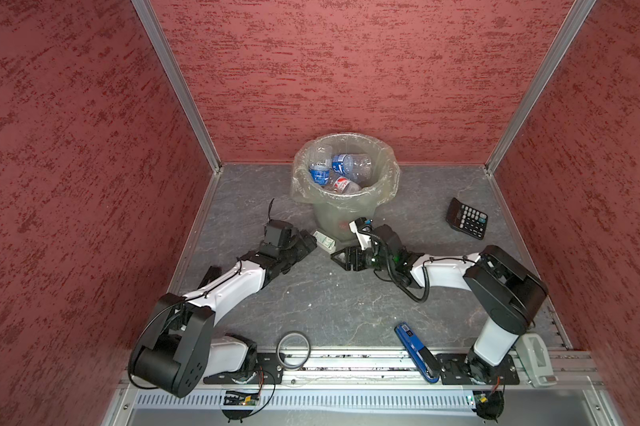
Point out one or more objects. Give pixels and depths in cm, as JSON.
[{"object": "clear plastic bin liner", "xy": [381, 182], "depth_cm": 80.1}, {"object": "black calculator", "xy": [475, 221], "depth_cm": 103.9}]
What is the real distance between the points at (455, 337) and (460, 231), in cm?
35.9
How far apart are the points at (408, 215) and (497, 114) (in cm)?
50.5
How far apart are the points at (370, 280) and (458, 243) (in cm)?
34.2
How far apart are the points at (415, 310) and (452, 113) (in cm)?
70.4
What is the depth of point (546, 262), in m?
0.944
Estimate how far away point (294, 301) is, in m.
0.879
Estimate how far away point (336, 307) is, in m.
0.865
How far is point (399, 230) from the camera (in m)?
1.036
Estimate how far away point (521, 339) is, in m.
0.767
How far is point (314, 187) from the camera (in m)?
0.792
